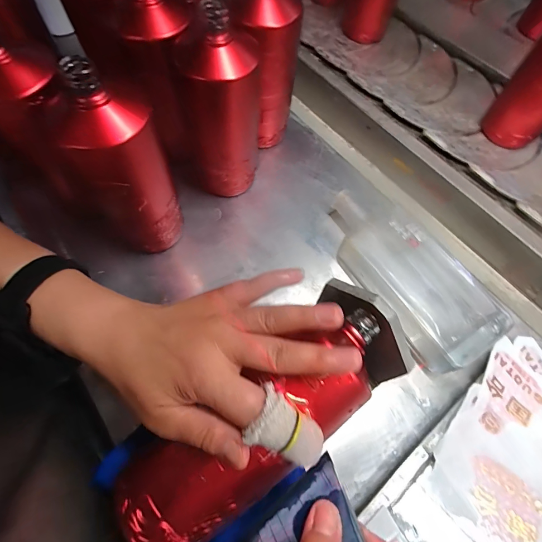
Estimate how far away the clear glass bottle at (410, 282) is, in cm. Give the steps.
Opposite edges: (337, 196), (485, 355)
Physical size: about 24.7 cm
Size in pixels = sqrt((485 - 337)^2 + (355 - 196)^2) = 217 px
Focal length: about 340 px
Depth = focal length * physical size / size in pixels = 340 * 24.7 / 217 = 38.7 cm
